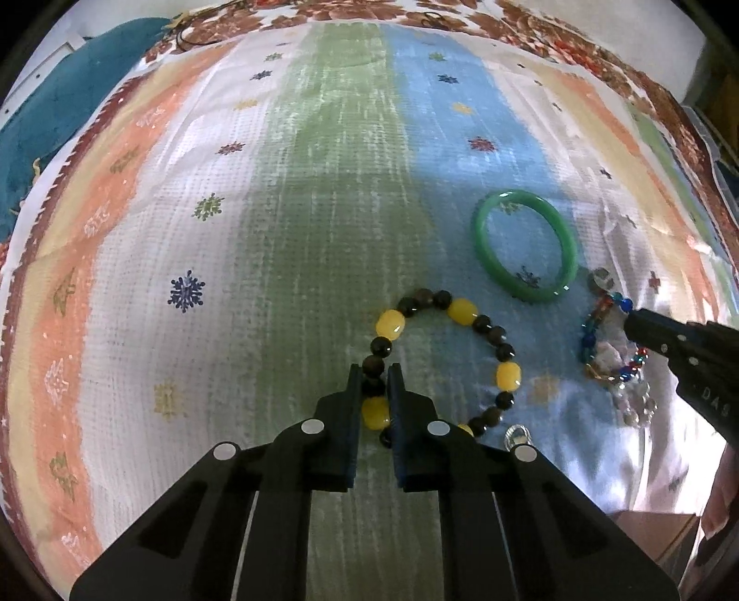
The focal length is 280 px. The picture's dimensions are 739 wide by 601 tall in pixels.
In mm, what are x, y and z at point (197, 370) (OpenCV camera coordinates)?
(-84, 31, 113)

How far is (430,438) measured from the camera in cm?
7.2

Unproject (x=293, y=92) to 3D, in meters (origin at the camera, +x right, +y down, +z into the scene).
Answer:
(-0.071, -0.188, 0.191)

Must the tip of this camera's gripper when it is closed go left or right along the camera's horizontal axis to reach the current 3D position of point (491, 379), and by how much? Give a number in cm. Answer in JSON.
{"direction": "right", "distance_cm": 5.7}

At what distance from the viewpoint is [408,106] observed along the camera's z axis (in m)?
0.19

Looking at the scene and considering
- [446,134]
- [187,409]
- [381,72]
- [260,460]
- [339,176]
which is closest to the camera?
[260,460]

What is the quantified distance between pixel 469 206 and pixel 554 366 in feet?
0.34

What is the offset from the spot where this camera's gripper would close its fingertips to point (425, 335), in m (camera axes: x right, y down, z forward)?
(0.024, -0.021, 0.001)

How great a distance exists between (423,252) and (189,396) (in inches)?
5.44

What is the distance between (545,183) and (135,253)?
288 millimetres

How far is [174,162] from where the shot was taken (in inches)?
6.28

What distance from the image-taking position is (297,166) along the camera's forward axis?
0.532ft

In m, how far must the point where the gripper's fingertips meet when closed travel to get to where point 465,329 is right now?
0.05

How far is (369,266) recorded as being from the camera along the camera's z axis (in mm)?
142

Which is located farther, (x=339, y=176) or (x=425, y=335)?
(x=339, y=176)

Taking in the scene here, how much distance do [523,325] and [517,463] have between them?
0.09 meters

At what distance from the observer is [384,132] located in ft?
0.58

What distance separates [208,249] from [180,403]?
8.4 centimetres

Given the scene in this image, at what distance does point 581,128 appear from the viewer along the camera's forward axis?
0.22m

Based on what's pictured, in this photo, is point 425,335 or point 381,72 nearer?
point 425,335

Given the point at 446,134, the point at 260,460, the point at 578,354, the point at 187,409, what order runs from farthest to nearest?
the point at 446,134 > the point at 578,354 > the point at 187,409 > the point at 260,460

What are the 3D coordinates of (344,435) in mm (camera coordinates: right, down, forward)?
(-9, 38, 76)

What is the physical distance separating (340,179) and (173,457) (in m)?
0.18

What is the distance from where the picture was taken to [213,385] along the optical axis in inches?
4.38

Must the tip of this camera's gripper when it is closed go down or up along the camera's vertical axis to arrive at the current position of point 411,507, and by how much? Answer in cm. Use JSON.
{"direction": "down", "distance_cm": 5.3}

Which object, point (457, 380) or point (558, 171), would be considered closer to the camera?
point (457, 380)

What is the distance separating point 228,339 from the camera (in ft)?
0.40
